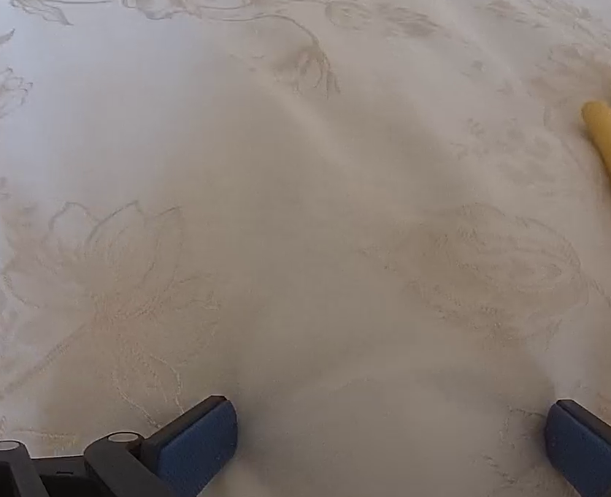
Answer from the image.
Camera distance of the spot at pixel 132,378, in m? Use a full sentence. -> The distance from the camera to the spot at pixel 132,378 is 0.123 m.
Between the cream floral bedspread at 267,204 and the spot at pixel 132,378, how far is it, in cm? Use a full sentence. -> In the real scene, the spot at pixel 132,378 and the cream floral bedspread at 267,204 are separated by 6.9 cm, point to point.
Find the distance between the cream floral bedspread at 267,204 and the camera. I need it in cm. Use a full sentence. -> The cream floral bedspread at 267,204 lies at roughly 16.7 cm from the camera.
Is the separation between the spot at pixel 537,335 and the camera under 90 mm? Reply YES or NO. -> NO
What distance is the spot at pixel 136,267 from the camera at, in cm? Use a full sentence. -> From the lens, the spot at pixel 136,267 is about 14.7 cm away.
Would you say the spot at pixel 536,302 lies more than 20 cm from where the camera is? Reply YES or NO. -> NO
